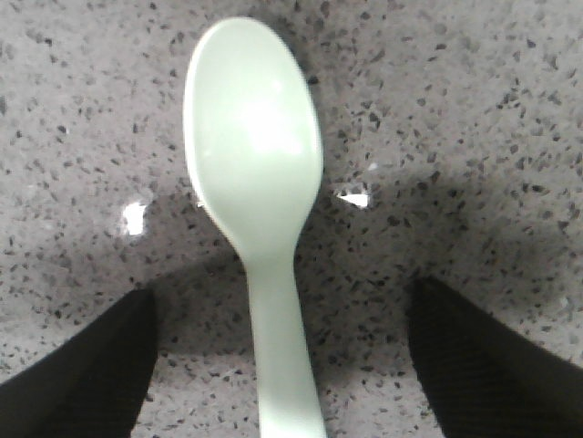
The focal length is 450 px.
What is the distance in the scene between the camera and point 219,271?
4.86 inches

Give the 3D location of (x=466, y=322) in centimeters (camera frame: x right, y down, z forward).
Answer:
(3.9, 2.6, 9.6)

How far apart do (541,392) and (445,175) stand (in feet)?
0.198

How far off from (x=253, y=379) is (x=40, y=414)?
0.074 meters

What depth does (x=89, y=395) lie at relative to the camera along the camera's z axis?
78mm

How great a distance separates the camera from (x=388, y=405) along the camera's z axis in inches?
5.19

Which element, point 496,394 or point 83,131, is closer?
point 496,394

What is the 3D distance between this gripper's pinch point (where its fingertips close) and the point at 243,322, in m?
0.013

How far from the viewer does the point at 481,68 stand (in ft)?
0.373

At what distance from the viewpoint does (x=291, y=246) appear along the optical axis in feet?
0.366

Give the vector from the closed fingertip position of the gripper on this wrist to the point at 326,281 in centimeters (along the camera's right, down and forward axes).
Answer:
(1.2, -0.7, 0.4)

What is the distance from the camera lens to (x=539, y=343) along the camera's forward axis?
0.128 metres

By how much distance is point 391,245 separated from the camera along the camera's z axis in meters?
0.122

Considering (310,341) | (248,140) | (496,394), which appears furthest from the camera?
(310,341)

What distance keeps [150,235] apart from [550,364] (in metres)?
0.095

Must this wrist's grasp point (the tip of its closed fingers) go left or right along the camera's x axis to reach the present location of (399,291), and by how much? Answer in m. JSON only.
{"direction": "right", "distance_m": 0.032}

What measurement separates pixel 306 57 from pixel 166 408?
4.16 inches

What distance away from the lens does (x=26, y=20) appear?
0.364 ft

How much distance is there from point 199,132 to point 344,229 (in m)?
0.046

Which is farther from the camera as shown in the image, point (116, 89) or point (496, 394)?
point (116, 89)

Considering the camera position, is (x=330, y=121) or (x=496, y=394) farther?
(x=330, y=121)

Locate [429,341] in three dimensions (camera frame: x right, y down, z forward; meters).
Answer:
(0.034, 0.033, 0.106)

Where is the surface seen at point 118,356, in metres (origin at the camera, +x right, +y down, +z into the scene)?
(-0.033, 0.032, 0.092)

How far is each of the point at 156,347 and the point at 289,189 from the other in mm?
53

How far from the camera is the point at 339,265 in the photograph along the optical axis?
0.123 m

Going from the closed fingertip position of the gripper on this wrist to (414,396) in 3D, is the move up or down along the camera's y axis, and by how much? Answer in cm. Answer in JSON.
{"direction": "down", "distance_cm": 2.7}

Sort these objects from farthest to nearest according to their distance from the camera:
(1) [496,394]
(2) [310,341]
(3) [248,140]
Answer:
(2) [310,341] → (3) [248,140] → (1) [496,394]
